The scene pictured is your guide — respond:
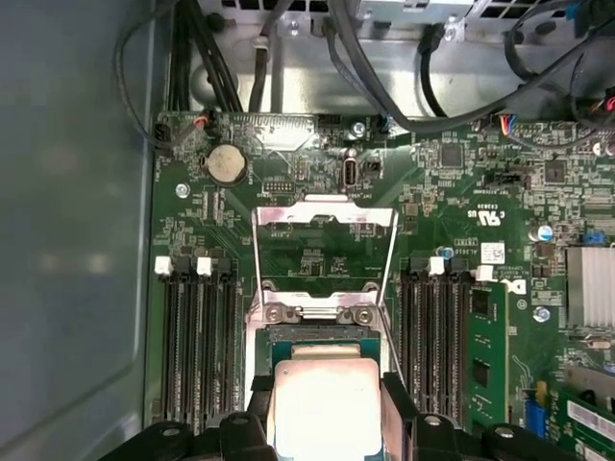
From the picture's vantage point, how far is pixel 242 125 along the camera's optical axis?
208 millimetres

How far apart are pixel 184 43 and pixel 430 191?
0.546 ft

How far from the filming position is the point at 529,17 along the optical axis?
20.7cm

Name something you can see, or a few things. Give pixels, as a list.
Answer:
- cpu cover [326,214]

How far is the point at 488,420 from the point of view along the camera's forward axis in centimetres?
17.8

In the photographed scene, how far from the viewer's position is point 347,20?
14.3 cm

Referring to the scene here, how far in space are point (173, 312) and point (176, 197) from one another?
6.1 centimetres

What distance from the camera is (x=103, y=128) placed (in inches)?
6.18

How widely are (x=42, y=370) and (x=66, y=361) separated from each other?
0.013 metres

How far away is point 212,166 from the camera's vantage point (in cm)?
20.1

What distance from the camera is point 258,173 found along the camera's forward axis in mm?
207

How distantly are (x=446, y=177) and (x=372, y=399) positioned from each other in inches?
4.86

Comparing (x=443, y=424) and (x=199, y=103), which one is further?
(x=199, y=103)

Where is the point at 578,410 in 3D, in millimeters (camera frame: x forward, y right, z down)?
(167, 121, 78)

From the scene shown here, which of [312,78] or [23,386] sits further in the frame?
[312,78]

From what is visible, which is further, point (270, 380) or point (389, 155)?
point (389, 155)

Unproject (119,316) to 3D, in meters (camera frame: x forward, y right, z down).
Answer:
(0.175, -0.086, 0.038)

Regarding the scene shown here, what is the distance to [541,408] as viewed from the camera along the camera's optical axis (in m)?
0.191
